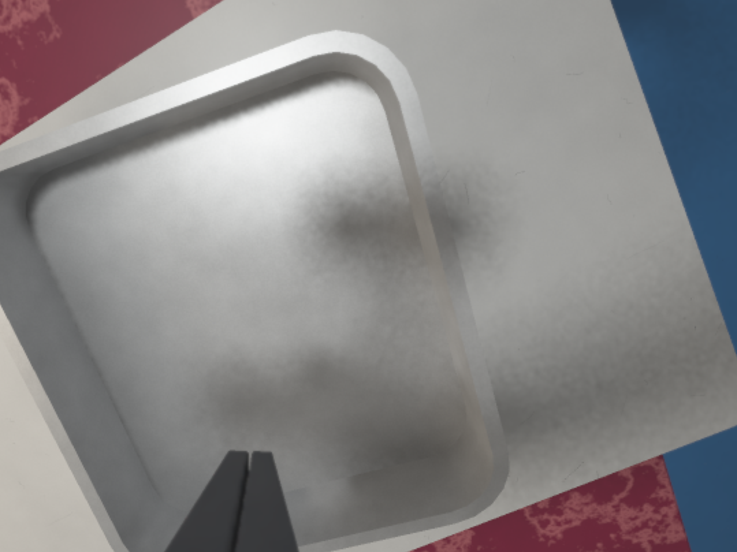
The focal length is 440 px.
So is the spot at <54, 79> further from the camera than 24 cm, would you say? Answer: no
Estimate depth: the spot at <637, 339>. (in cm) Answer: 22.8 cm
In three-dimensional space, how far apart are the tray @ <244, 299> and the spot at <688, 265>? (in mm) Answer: 200 mm
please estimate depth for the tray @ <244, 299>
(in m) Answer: 0.198 m
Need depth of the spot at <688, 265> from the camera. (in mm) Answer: 220 mm
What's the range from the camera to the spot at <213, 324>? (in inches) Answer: 7.9 in
